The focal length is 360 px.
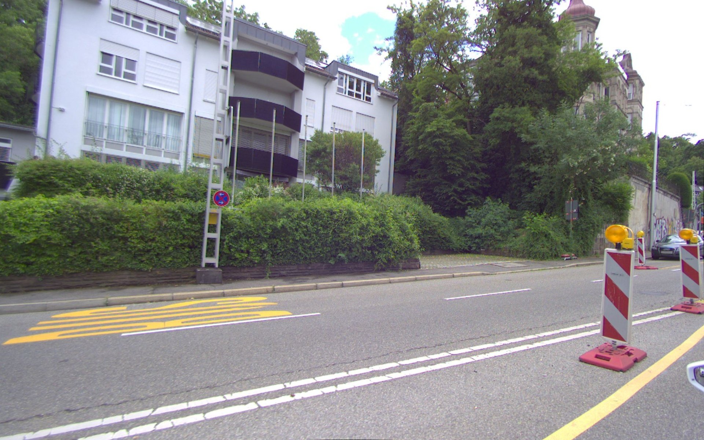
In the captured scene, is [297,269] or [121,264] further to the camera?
[297,269]

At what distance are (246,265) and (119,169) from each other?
7539 mm

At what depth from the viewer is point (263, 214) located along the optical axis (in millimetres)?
10795

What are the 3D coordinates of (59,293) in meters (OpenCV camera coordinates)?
(-6.35, 1.46, 7.77)

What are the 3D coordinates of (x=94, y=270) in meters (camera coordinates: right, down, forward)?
(-6.34, 1.13, 8.80)

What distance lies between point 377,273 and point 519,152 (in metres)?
16.6

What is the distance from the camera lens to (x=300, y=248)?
1127 centimetres

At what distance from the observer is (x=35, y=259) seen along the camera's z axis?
327 inches

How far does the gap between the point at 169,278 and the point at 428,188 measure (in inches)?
914

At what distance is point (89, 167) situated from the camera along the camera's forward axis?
44.5 ft

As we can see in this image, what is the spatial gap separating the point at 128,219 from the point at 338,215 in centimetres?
585

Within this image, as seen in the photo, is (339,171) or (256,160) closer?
(339,171)

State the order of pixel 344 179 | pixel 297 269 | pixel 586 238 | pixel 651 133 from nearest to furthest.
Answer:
pixel 297 269, pixel 344 179, pixel 586 238, pixel 651 133

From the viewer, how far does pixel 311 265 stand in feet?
37.8

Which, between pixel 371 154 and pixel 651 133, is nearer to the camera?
pixel 371 154

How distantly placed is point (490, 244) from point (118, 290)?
1776cm

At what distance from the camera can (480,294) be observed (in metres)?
8.21

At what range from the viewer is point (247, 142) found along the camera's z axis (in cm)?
2275

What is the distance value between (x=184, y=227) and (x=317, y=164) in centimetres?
1025

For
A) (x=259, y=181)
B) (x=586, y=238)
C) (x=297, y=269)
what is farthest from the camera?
(x=586, y=238)

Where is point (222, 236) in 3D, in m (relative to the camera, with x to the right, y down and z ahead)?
(-3.78, 0.39, 10.28)

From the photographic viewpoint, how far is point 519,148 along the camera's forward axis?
76.4 feet

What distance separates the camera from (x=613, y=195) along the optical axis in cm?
2218
